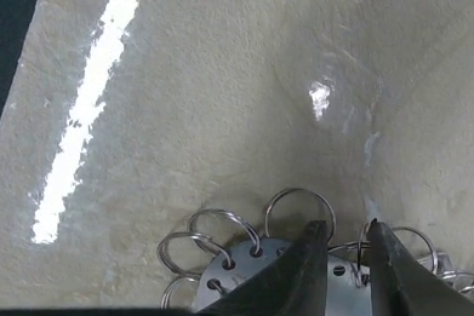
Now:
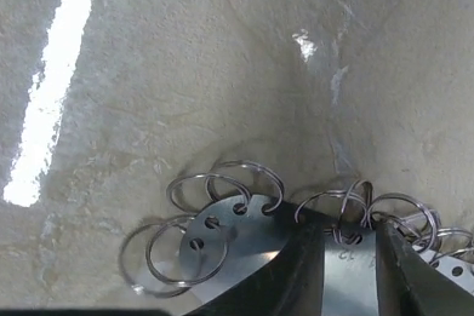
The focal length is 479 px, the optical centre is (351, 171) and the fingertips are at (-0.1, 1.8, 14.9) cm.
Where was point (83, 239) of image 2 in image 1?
[139, 286]
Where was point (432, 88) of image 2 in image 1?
[455, 151]
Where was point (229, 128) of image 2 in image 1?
[273, 187]
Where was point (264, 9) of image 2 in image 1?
[307, 83]
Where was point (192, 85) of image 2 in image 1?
[242, 149]
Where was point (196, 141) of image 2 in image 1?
[244, 198]
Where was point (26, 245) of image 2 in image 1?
[89, 291]
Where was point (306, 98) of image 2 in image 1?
[342, 160]
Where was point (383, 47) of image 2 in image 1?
[411, 115]
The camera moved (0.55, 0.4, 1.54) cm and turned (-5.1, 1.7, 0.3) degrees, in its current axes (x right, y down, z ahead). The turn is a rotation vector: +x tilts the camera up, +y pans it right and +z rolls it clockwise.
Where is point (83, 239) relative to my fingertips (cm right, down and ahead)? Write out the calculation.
In image 1: (139, 286)
Lens distortion: small
With the camera's turn undone = (139, 286) rotated by (5.1, -1.7, -0.3) degrees = (126, 244)
Disparity in x = 126 - 83 = 43 px
Pixels from centre = 126 - 351 = -225 px
Depth = (focal length * move right - pixels from centre * move ahead) / disparity = (479 * 0.55 - (-225) * 1.54) / 43 = (263.45 - (-346.5)) / 43 = 609.95 / 43 = 14.2 cm
Right of the camera ≈ -8.1 cm
Down from the camera ≈ 2.0 cm
From the fingertips = (right, down, depth) - fingertips = (-8.1, 2.0, 14.2) - (-0.1, 1.8, 14.9) = (-8.0, 0.2, -0.7) cm
If I closed now, would that point be between the fingertips? no
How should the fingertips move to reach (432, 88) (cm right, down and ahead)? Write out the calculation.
In image 1: (455, 151)
Lens distortion: small
With the camera's turn undone = (455, 151) rotated by (5.1, -1.7, -0.3) degrees = (441, 108)
Disparity in y = 108 - 88 = 20 px
Pixels from centre = 108 - 171 = -63 px
Depth = (focal length * move down - pixels from centre * move ahead) / disparity = (479 * 0.4 - (-63) * 1.54) / 20 = (191.6 - (-97.02)) / 20 = 288.62 / 20 = 14.4 cm
Right of the camera = (x - centre x) * depth / focal length = (432 - 351) * 14.4 / 479 = 2.4 cm
Down from the camera = (y - centre y) * depth / focal length = (88 - 171) * 14.4 / 479 = -2.5 cm
From the fingertips = (right, down, depth) - fingertips = (2.4, -2.5, 14.4) - (-0.1, 1.8, 14.9) = (2.5, -4.3, -0.5) cm
If I closed now, would that point be between the fingertips? no
